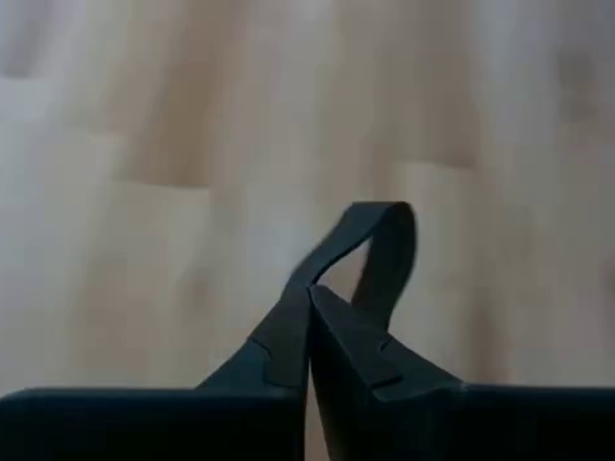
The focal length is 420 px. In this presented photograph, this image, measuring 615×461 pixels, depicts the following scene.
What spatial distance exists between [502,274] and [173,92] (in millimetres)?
172

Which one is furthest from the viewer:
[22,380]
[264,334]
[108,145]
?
[108,145]

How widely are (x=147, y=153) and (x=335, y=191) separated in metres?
0.086

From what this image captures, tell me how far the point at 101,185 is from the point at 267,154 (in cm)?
7.4

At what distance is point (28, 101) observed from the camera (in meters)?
0.181

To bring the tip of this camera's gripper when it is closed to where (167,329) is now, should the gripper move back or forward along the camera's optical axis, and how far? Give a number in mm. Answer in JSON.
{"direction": "forward", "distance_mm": 48}

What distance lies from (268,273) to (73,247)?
8.1 centimetres

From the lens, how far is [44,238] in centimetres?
16.2

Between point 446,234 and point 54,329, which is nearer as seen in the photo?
point 54,329

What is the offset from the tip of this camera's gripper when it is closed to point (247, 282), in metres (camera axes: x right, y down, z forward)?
(-0.026, 0.001, 0.060)

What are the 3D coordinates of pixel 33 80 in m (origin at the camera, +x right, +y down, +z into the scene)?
(-0.130, -0.072, 0.186)

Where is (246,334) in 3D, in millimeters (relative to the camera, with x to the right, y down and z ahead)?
(-24, 41, 163)

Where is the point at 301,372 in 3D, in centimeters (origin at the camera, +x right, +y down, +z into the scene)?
(-0.1, 2.2, 6.3)

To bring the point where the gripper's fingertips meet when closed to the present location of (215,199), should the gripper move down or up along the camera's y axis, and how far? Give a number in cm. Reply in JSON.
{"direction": "up", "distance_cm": 3.4}

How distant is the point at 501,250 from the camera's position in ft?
0.627

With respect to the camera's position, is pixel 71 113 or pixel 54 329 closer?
pixel 54 329

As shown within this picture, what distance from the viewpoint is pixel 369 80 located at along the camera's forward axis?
0.213 m

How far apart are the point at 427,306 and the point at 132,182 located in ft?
0.449

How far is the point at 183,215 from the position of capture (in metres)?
0.175

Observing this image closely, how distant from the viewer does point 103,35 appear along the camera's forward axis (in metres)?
0.199

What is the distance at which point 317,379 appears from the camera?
8.9cm

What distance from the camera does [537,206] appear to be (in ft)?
0.662

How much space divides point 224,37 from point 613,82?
0.679 feet

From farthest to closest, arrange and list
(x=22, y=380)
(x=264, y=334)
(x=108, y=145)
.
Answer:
1. (x=108, y=145)
2. (x=22, y=380)
3. (x=264, y=334)

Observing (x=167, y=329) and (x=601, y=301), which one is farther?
(x=601, y=301)

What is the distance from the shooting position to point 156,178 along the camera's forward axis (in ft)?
0.586

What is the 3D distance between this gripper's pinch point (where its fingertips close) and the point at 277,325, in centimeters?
3.1
